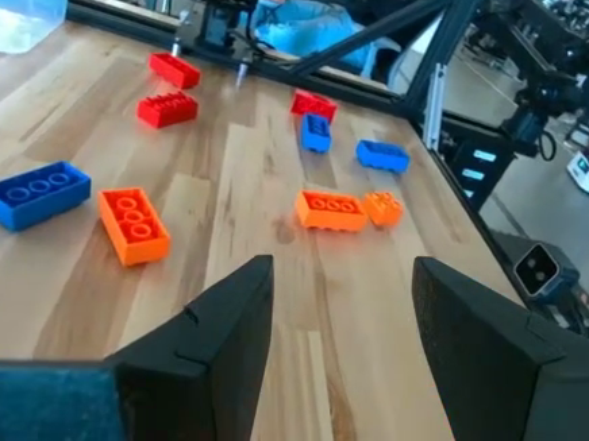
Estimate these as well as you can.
Q: Which edge of the photo, right or left, is the orange block at 138,233 farther from?
[A] left
[B] right
A: [B] right
Q: If the camera image were flipped horizontally, on which side of the orange block at 138,233 would the blue block at 39,193 appear, left or right?
[A] right
[B] left
A: [A] right
